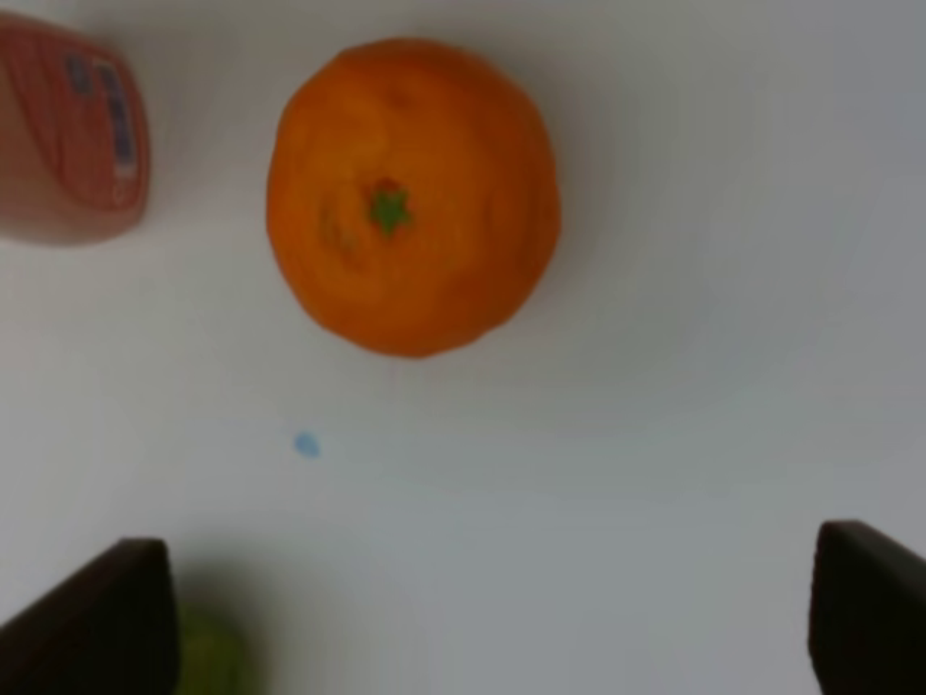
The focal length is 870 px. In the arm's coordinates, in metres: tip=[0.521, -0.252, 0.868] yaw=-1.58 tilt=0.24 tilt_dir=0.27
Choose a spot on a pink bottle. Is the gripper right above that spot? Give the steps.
Pink bottle: at (73, 112)
Spot straight below the gripper: (507, 384)
Gap right in the picture ≈ -0.103 m
Gap up in the picture ≈ 0.074 m
Picture right, in the arm's axes = (cos(yaw), sin(yaw)) = (cos(-1.58), sin(-1.58)) = (-0.009, -1.000)
Picture up, in the arm's axes = (-sin(yaw), cos(yaw)) = (1.000, -0.009)
Move = gap right × picture right + gap up × picture up = -0.103 × (-0.009, -1.000) + 0.074 × (1.000, -0.009) = (0.075, 0.102) m
Goal = tip + move = (0.521, -0.252) + (0.075, 0.102) = (0.596, -0.150) m
Distance to move = √(0.075² + 0.102²) = 0.127 m
Lined up (within 0.02 m)? 0.127 ≥ 0.02, so no
